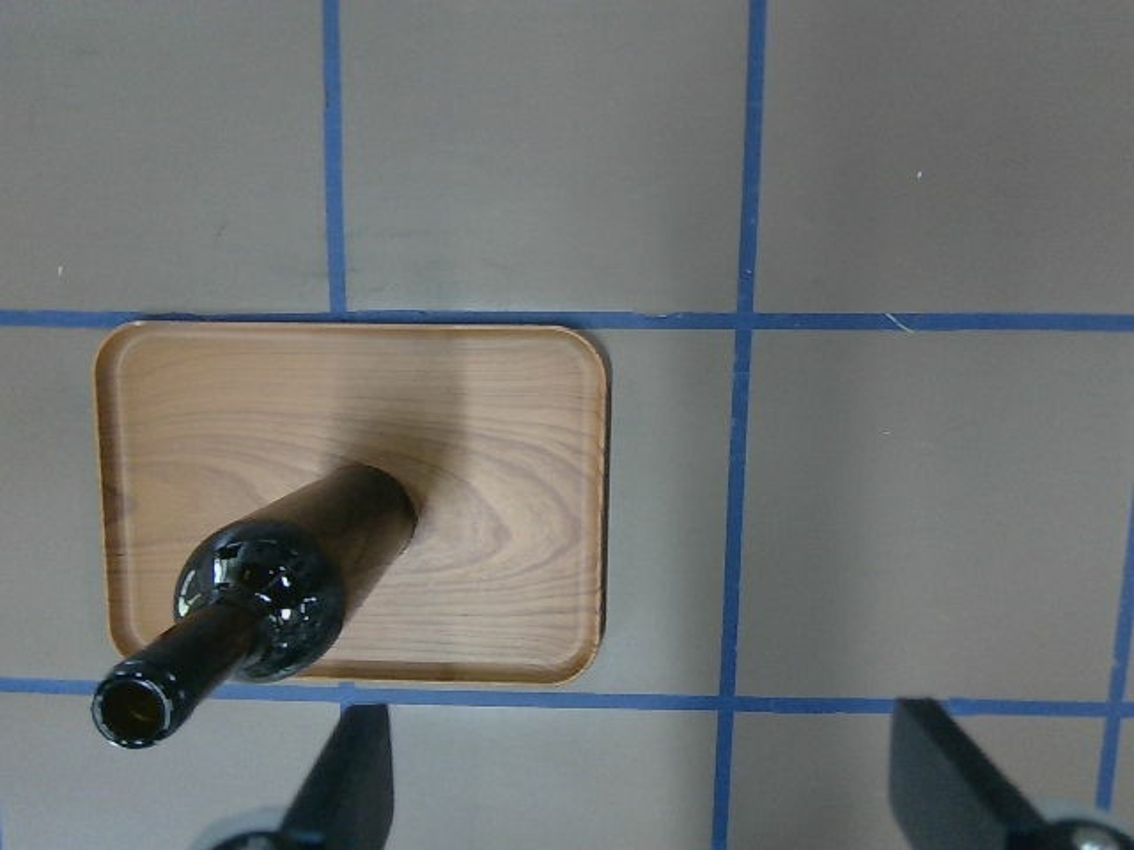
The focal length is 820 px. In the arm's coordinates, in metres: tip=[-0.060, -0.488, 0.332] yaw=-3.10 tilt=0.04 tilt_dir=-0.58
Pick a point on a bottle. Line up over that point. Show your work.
Bottle: at (286, 594)
Going straight down, the gripper lands at: (614, 470)
Error right in the picture ≈ -0.137 m
Error up in the picture ≈ -0.024 m
Picture right, in the arm's axes = (cos(yaw), sin(yaw)) = (cos(-3.10), sin(-3.10)) = (-0.999, -0.042)
Picture up, in the arm's axes = (-sin(yaw), cos(yaw)) = (0.042, -0.999)
Move = error right × picture right + error up × picture up = -0.137 × (-0.999, -0.042) + (-0.024) × (0.042, -0.999) = (0.136, 0.030) m
Goal = tip + move = (-0.060, -0.488) + (0.136, 0.030) = (0.076, -0.458) m
Length of the move = √(0.136² + 0.030²) = 0.139 m
Lined up already (within 0.02 m)? 0.139 ≥ 0.02, so no
